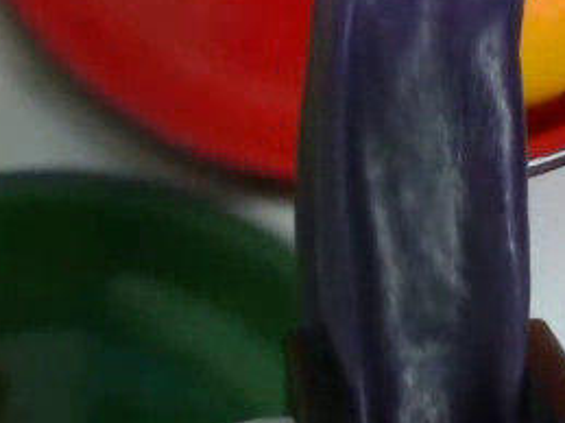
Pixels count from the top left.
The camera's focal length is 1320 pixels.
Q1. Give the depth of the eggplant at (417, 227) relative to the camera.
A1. Approximately 6.7 in

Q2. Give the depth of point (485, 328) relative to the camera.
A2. Approximately 6.7 in

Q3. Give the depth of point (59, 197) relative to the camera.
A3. Approximately 13.2 in

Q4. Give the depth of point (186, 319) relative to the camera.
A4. Approximately 13.7 in

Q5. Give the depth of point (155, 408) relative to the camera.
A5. Approximately 13.5 in

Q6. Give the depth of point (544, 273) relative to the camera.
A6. Approximately 14.1 in

